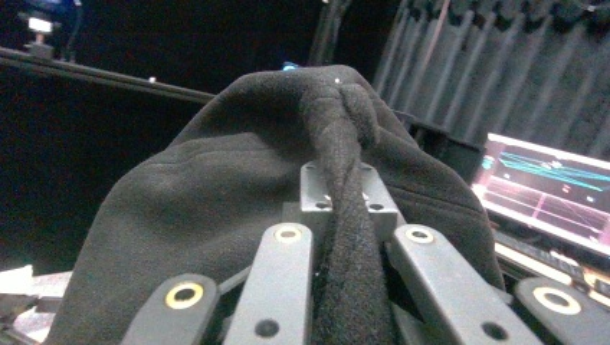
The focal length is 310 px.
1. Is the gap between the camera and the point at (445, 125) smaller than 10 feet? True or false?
True.
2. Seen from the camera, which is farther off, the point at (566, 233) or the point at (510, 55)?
The point at (510, 55).
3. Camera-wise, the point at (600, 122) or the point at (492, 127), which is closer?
The point at (600, 122).
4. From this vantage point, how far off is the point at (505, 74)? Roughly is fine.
6 feet.
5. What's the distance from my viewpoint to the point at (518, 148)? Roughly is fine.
5 feet.
